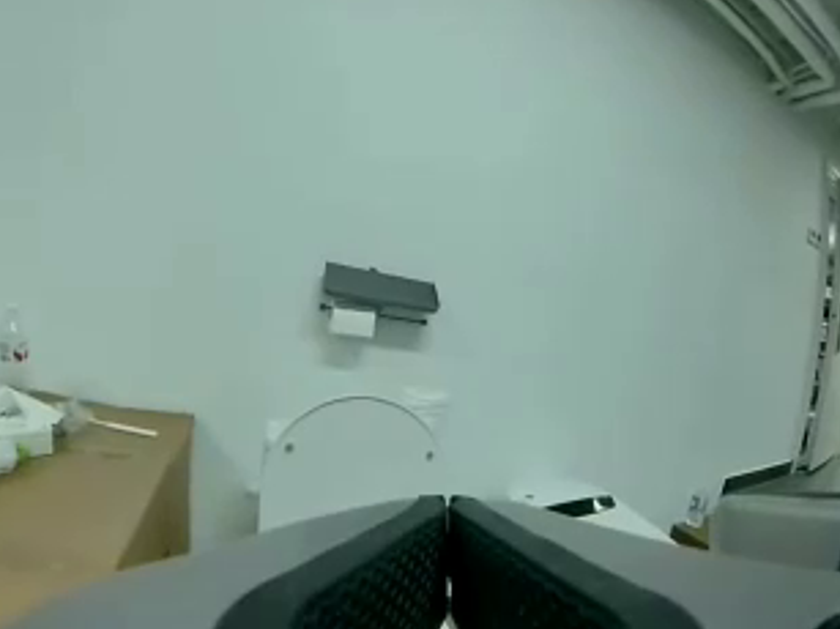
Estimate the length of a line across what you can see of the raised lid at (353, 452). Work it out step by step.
Physical span ≈ 33.5 cm
Endpoints: (261, 472), (432, 436)
Span in the image = √((432 - 261)² + (472 - 436)²) = 175 px
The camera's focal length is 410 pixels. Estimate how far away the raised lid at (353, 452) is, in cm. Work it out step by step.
Distance from the camera = focal length · physical span / span in the image = 410 · 33.5 / 175 = 78.5 cm
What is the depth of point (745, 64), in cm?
170.1
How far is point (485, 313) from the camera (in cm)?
116.6
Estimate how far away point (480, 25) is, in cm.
113.0
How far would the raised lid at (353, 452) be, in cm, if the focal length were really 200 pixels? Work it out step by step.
Distance from the camera = focal length · physical span / span in the image = 200 · 33.5 / 175 = 38.3 cm
